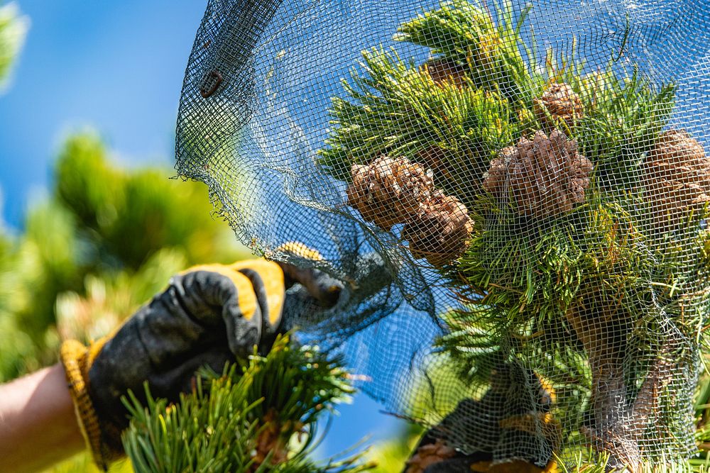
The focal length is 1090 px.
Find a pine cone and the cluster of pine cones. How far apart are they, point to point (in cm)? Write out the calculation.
Pine cone: pixel (541, 175), depth ≈ 63.5 cm
Cluster of pine cones: pixel (411, 207), depth ≈ 65.6 cm
Gap across the image ≈ 7.7 cm
Depth gap = 65.6 − 63.5 = 2.1 cm
Distance = √(gap across the image² + depth gap²) = √(7.7² + 2.1²) = 8.0 cm
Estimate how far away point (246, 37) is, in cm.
69.4
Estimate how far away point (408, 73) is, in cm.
66.5
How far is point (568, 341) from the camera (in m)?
0.691
